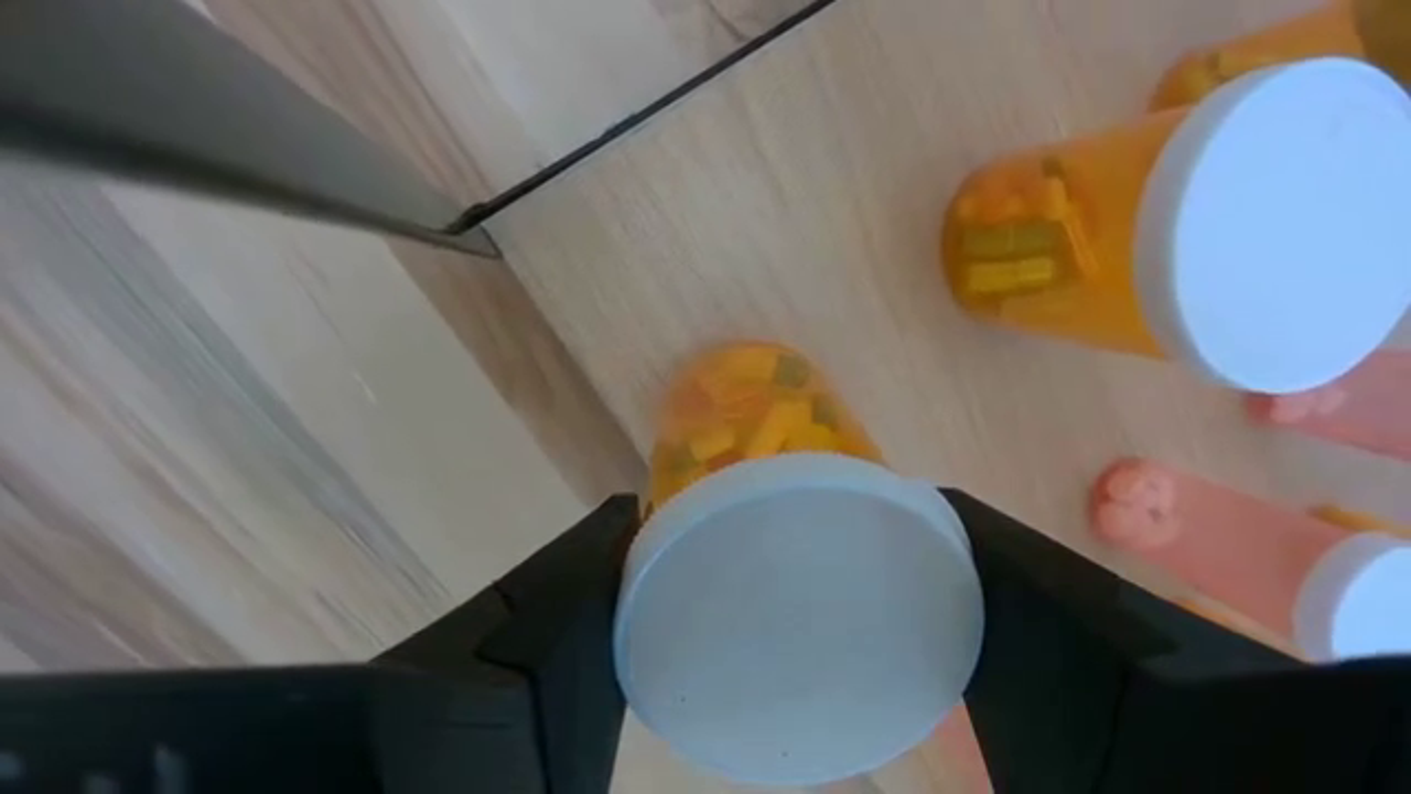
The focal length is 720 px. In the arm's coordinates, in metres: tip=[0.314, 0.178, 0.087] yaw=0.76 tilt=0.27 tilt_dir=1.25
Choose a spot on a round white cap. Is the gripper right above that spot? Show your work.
Round white cap: pixel (1354, 594)
Where the gripper would land: (778, 528)
Gap right in the picture ≈ 0.094 m
Gap up in the picture ≈ -0.014 m
Picture right, in the arm's axes = (cos(yaw), sin(yaw)) = (cos(0.76), sin(0.76)) = (0.725, 0.689)
Picture up, in the arm's axes = (-sin(yaw), cos(yaw)) = (-0.689, 0.725)
Move = gap right * picture right + gap up * picture up = 0.094 * (0.725, 0.689) + (-0.014) * (-0.689, 0.725) = (0.078, 0.055) m
Goal = tip + move = (0.314, 0.178) + (0.078, 0.055) = (0.392, 0.233) m
Length of the move = sqrt(0.078^2 + 0.055^2) = 0.095 m
Lined up (within 0.02 m)? 0.095 >= 0.02, so no
